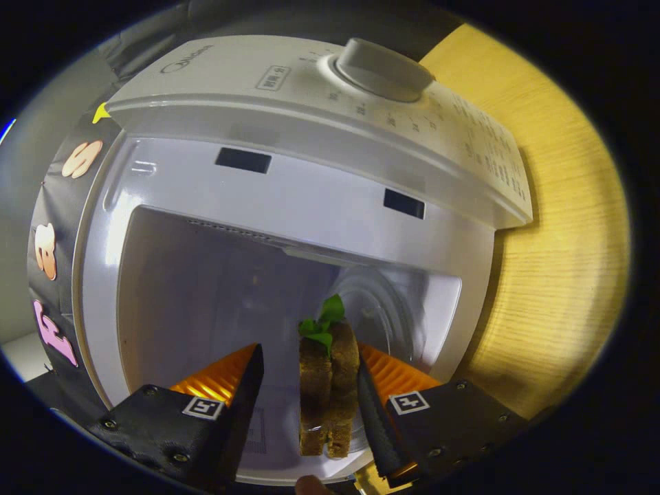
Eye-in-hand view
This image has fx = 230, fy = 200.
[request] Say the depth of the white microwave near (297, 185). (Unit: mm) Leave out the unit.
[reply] 90
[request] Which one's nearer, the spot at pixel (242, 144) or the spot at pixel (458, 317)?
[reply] spot at pixel (242, 144)
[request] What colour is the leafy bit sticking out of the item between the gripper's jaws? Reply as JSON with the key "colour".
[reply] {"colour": "green"}
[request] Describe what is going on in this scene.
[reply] A gripper with black and orange fingers is holding what looks like a sandwich of brown bread with green leaves. It is in front of an open white microwave with a round glass plate inside. A light wood surface is on the right, and colourful letters on a dark background are on the left.
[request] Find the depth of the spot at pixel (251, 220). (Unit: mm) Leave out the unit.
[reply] 84
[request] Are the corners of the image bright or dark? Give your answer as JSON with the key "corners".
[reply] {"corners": "dark"}
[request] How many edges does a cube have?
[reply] A cube has 12 edges.
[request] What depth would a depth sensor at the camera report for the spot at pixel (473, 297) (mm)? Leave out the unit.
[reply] 119
